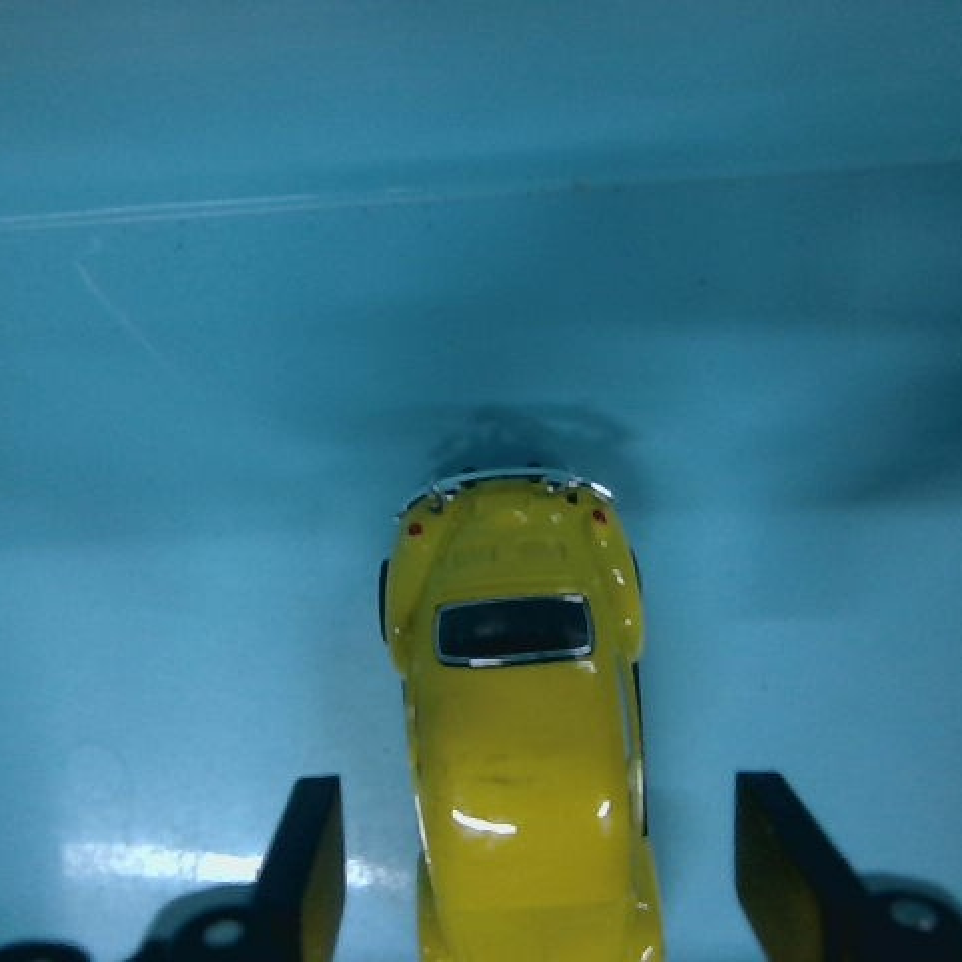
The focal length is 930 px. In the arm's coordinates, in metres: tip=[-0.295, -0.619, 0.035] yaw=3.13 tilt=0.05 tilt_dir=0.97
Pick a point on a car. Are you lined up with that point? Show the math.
Car: at (510, 580)
Where the gripper would land: (535, 816)
Error right in the image ≈ -0.003 m
Error up in the image ≈ 0.042 m
Image right, in the arm's axes = (cos(yaw), sin(yaw)) = (cos(3.13), sin(3.13)) = (-1.000, 0.012)
Image up, in the arm's axes = (-sin(yaw), cos(yaw)) = (-0.012, -1.000)
Move = error right · image right + error up · image up = -0.003 · (-1.000, 0.012) + 0.042 · (-0.012, -1.000) = (0.002, -0.042) m
Goal = tip + move = (-0.295, -0.619) + (0.002, -0.042) = (-0.293, -0.661) m
Distance to move = √(0.002² + (-0.042)²) = 0.042 m
Lined up (within 0.02 m)? 0.042 ≥ 0.02, so no
